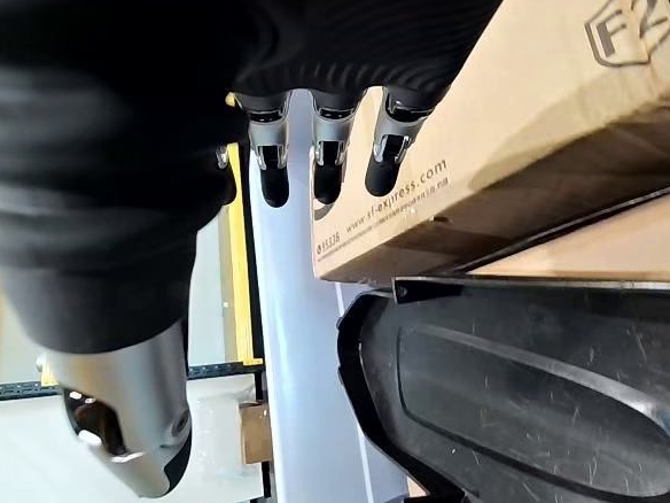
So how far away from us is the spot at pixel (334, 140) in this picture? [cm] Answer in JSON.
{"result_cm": 14.8}
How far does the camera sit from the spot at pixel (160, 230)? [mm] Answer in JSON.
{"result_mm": 55}
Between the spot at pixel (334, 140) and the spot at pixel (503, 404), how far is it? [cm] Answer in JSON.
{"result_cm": 21.4}
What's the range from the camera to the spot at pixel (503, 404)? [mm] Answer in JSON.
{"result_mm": 252}
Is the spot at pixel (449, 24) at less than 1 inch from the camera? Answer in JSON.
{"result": false}
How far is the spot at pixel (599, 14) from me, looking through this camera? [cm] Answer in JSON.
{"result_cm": 16.5}
